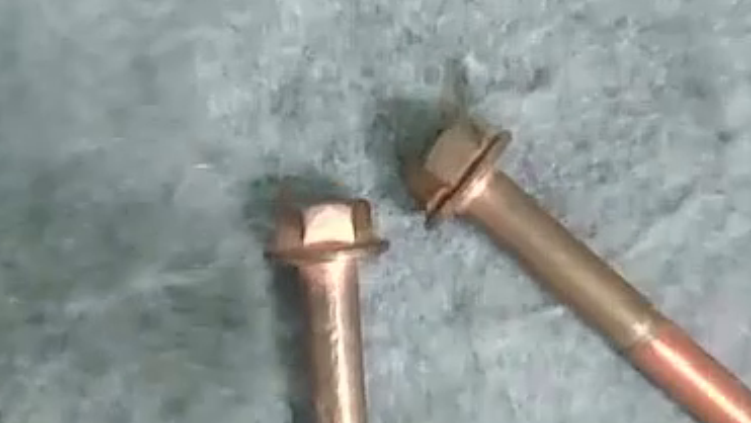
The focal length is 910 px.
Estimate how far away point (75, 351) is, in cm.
16.6
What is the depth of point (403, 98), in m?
0.160
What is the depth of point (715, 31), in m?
0.156
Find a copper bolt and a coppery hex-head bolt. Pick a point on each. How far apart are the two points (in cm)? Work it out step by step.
Copper bolt: at (460, 181), depth ≈ 14.6 cm
Coppery hex-head bolt: at (320, 239), depth ≈ 15.0 cm
Difference across the image ≈ 2.5 cm
Depth difference = 15.0 − 14.6 = 0.4 cm
Total distance = √(difference across the image² + depth difference²) = √(2.5² + 0.4²) = 2.5 cm
